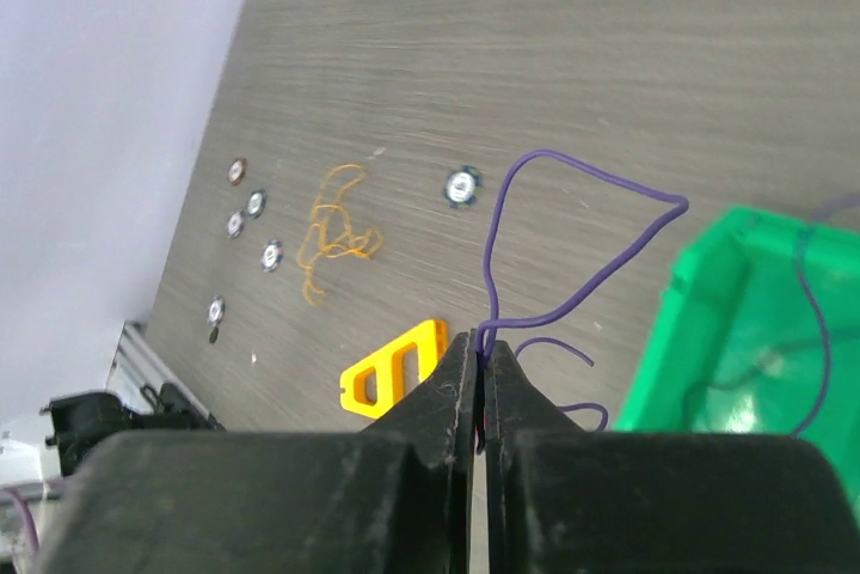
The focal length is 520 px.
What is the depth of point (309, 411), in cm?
54.5
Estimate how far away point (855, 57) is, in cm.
29.7
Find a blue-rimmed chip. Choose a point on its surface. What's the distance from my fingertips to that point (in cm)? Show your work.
Where the fingertips would meet: at (480, 347), depth ≈ 14.9 cm
Blue-rimmed chip: at (461, 188), depth ≈ 45.9 cm
Forward = object depth - fingertip depth = 45.9 - 14.9 = 31.0 cm
Right of the fingertips ≈ -2.3 cm
Down from the fingertips ≈ -10.6 cm
Distance = sqrt(forward^2 + right^2 + down^2) = sqrt(31.0^2 + (-2.3)^2 + (-10.6)^2) = 32.8 cm
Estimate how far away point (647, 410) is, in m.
0.267
